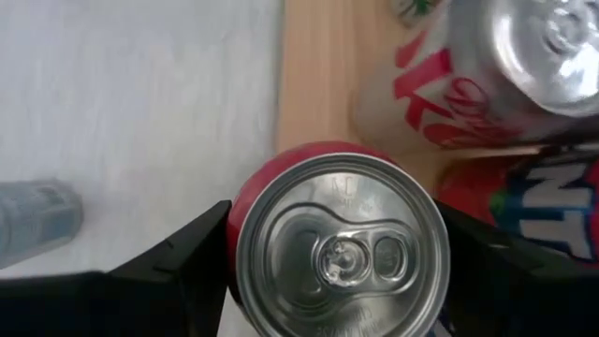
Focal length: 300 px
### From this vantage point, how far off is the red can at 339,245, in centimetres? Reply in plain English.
I'd say 8.0 cm.

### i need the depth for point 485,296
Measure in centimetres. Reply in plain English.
Roughly 7.3 cm.

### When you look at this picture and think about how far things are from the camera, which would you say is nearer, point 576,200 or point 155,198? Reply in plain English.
Point 576,200 is the nearer one.

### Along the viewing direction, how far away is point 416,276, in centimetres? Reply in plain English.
It's roughly 8.0 cm from the lens.

